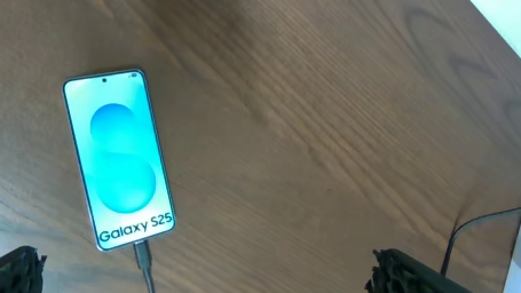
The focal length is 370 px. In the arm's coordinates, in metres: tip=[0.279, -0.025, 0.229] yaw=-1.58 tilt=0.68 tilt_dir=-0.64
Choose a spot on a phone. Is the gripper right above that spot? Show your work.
Phone: at (105, 97)
Where the gripper would land: (83, 198)
Error right in the image ≈ 0.014 m
Error up in the image ≈ 0.084 m
Image right, in the arm's axes = (cos(yaw), sin(yaw)) = (cos(-1.58), sin(-1.58)) = (-0.009, -1.000)
Image up, in the arm's axes = (-sin(yaw), cos(yaw)) = (1.000, -0.009)
Move = error right × image right + error up × image up = 0.014 × (-0.009, -1.000) + 0.084 × (1.000, -0.009) = (0.084, -0.015) m
Target = tip + move = (0.279, -0.025) + (0.084, -0.015) = (0.363, -0.040) m
Length of the move = √(0.084² + (-0.015)²) = 0.085 m
Lined up (within 0.02 m)? 0.085 ≥ 0.02, so no
